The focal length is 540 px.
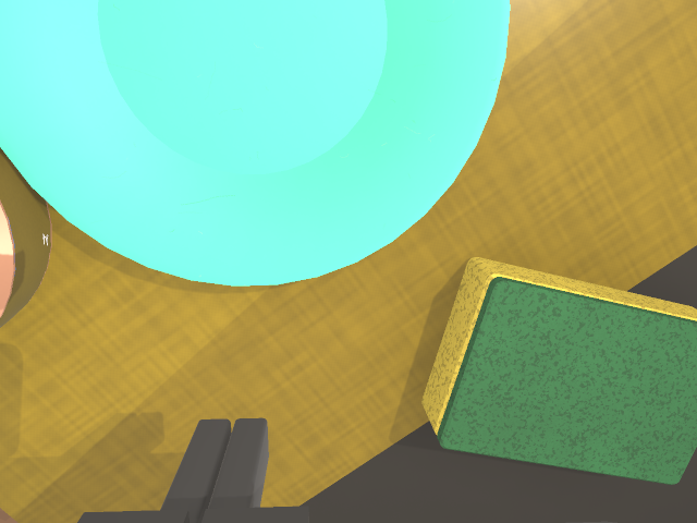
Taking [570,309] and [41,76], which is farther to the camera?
[570,309]

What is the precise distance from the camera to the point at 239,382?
0.681 feet

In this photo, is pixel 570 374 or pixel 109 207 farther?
pixel 570 374

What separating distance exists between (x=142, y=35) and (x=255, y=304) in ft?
0.313

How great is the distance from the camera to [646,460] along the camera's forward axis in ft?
0.667

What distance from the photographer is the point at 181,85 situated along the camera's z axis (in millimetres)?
170

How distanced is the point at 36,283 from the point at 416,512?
0.177 metres

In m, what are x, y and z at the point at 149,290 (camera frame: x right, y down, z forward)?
(-0.071, 0.010, 0.193)

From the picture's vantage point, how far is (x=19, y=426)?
0.202m

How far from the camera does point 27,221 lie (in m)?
0.162

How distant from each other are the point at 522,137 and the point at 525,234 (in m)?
0.036

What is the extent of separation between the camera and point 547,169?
0.644ft

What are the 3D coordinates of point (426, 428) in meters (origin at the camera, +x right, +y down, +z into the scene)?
(0.032, 0.069, 0.224)

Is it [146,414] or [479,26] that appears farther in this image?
[146,414]

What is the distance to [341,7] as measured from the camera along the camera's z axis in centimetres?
16.9

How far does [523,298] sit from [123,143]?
5.38 inches

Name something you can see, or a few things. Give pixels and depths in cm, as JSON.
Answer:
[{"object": "sponge", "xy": [566, 375], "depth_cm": 18.8}, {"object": "plate", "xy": [246, 123], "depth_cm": 17.6}]

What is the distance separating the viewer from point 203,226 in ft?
0.576
